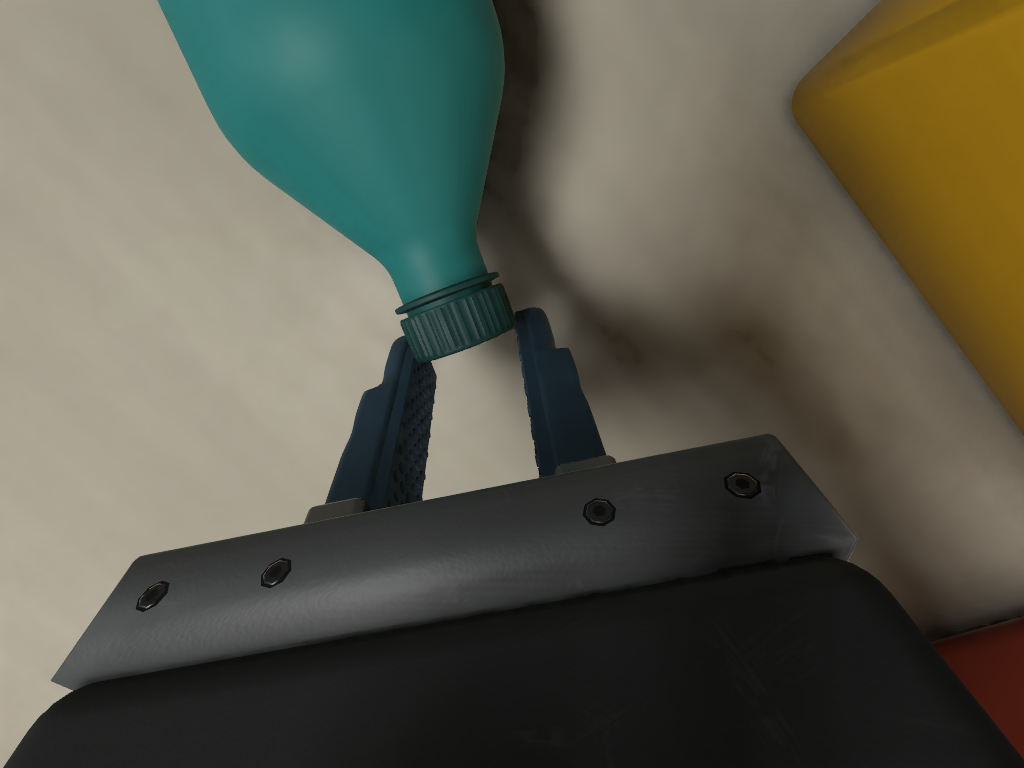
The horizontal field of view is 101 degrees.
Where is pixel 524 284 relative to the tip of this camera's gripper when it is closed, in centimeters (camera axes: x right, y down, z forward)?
(1.9, -3.0, 3.5)

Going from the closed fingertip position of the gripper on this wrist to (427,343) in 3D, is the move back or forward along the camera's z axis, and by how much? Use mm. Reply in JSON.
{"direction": "back", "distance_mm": 32}

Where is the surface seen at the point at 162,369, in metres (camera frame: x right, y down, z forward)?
(-0.171, -0.007, 0.207)

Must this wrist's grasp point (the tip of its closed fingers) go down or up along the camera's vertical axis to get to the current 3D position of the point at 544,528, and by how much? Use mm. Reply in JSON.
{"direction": "down", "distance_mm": 35}

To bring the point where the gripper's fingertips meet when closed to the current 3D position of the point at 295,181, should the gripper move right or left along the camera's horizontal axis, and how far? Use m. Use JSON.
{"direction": "left", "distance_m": 0.040}

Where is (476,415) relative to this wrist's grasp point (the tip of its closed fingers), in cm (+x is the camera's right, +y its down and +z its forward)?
(-0.4, 3.0, 5.7)

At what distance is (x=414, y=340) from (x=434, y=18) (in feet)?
0.244

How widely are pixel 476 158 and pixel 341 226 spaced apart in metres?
0.041

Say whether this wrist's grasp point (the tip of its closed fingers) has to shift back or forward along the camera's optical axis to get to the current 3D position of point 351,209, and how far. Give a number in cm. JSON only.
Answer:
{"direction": "back", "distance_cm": 4.5}

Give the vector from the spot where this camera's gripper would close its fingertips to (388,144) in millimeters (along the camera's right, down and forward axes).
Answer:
(-15, -41, -56)

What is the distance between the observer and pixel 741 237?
0.179 metres

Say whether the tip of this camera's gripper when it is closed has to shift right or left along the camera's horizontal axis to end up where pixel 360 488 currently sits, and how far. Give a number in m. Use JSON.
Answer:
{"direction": "left", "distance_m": 0.019}

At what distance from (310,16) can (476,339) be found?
2.96 inches

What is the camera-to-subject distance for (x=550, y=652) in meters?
0.048

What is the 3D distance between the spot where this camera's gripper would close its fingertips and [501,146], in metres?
0.083

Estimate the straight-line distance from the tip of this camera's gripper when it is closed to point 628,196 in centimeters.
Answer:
9.1

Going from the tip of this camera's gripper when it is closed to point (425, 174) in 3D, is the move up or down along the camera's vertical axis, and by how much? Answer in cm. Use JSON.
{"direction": "up", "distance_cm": 3.7}

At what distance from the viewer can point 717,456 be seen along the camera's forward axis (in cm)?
6.6

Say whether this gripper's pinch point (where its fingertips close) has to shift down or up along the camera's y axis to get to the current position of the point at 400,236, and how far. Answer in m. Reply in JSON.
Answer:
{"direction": "up", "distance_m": 0.025}

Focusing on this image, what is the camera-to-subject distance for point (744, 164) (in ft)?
0.556
